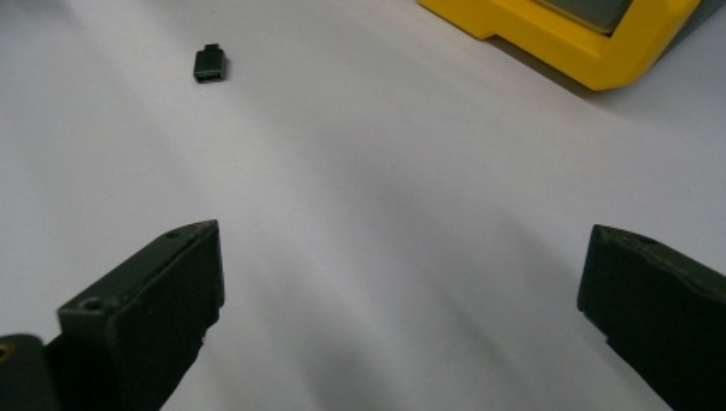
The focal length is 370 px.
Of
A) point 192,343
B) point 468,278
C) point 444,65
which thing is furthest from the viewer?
point 444,65

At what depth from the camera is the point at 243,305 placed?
5.18 inches

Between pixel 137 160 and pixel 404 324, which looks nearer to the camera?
pixel 404 324

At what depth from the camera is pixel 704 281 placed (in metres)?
0.063

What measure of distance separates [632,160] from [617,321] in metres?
0.120

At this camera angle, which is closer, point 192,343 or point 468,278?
point 192,343

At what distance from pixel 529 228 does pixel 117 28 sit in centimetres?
25.4

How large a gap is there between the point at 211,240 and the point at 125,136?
0.130 metres

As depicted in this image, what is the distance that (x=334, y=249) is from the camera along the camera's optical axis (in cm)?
14.4

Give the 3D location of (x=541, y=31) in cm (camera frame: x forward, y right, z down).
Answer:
(17.8, 8.7, -8.4)

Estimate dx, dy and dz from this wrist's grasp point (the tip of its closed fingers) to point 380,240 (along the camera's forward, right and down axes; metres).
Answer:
(0.033, -0.002, 0.007)

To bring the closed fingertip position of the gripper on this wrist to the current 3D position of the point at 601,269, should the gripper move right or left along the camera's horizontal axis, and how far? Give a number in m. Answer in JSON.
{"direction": "right", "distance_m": 0.044}

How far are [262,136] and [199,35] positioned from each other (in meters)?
0.093

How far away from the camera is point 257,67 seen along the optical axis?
0.200 m

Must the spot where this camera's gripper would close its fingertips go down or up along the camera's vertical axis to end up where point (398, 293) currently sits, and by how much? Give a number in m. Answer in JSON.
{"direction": "down", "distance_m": 0.025}

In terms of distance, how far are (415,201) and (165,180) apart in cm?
10.8

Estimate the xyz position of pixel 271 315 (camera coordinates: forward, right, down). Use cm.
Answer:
(13.0, -3.2, 3.9)

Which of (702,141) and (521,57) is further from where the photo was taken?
(521,57)

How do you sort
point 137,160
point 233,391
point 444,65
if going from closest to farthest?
1. point 233,391
2. point 137,160
3. point 444,65

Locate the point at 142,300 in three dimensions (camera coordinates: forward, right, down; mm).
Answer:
(59, -35, 15)

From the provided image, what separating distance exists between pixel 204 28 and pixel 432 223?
181mm

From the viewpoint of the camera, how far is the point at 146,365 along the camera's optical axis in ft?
0.197

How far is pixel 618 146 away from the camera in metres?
0.171

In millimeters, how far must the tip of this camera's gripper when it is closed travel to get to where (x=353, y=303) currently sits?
37

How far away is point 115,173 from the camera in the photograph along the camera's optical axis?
163 mm

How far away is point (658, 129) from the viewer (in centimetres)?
17.6

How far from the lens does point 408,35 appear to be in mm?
216
